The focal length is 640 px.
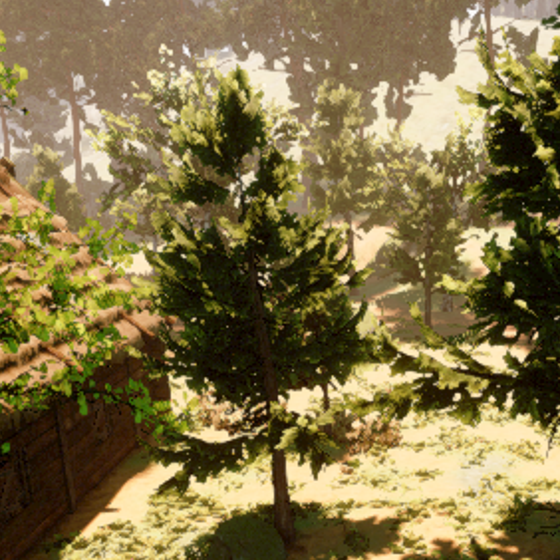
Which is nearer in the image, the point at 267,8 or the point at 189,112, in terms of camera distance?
the point at 189,112

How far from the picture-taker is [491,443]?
18264 mm

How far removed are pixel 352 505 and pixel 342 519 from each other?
62.8 inches

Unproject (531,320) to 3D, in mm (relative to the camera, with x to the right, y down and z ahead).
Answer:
(3421, 539, 8225)

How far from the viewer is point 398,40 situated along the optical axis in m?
58.6

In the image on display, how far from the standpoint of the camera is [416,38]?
60255 mm

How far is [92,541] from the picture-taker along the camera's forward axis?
47.2 feet

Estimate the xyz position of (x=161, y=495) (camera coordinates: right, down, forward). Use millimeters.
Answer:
(-1994, 3784, 11245)

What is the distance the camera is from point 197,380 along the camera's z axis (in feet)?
36.9

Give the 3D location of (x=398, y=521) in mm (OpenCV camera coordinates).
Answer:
(2501, 5199, 12883)

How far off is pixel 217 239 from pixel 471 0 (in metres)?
51.6

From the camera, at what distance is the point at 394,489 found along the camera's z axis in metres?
15.9

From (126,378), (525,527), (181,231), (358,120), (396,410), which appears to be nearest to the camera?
(396,410)

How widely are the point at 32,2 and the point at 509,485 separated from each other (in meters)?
62.4

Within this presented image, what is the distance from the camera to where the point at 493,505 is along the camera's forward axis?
12.8 meters

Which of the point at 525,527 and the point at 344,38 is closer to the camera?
the point at 525,527

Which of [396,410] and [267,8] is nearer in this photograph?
[396,410]

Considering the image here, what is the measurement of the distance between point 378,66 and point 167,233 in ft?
172

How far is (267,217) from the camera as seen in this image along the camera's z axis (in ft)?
35.8

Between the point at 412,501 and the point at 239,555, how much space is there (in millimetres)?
4184

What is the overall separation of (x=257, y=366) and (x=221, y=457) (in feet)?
6.03

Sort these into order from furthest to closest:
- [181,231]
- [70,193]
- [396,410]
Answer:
1. [70,193]
2. [181,231]
3. [396,410]

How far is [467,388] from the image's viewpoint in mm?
9794
